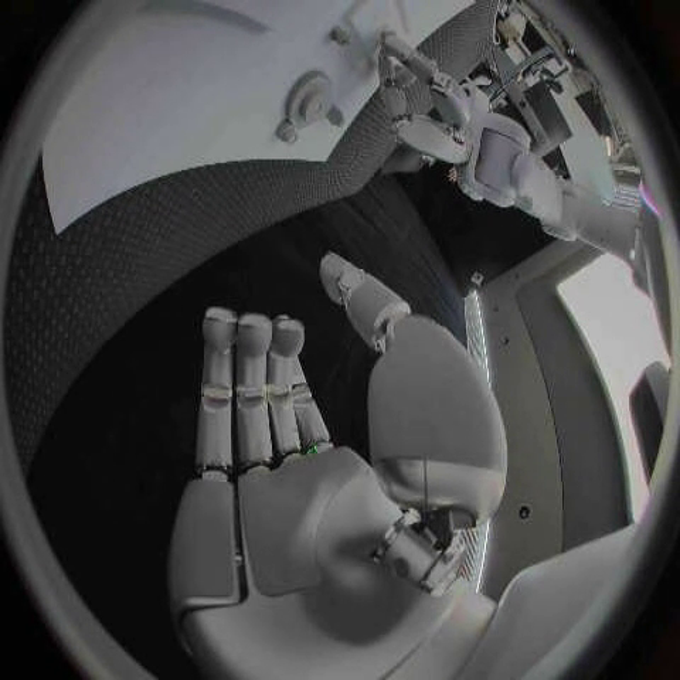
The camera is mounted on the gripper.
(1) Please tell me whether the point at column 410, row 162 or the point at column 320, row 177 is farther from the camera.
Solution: point at column 410, row 162
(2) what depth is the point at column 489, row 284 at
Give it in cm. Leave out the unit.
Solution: 219.3
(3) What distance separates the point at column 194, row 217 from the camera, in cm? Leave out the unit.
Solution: 16.8
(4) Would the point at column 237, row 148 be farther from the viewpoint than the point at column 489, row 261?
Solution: no
